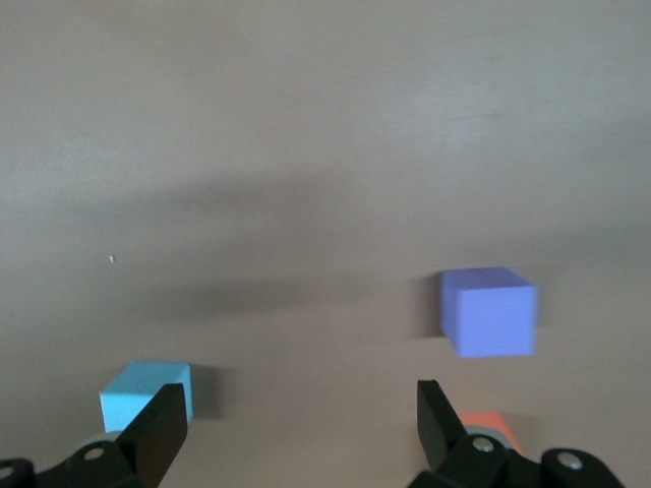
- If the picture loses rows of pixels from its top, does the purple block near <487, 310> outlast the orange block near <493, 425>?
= no
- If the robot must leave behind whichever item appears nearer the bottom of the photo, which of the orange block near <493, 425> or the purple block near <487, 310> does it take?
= the purple block
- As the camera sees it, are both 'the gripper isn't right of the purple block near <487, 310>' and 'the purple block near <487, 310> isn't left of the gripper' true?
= yes
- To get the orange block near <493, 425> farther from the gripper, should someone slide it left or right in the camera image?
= right
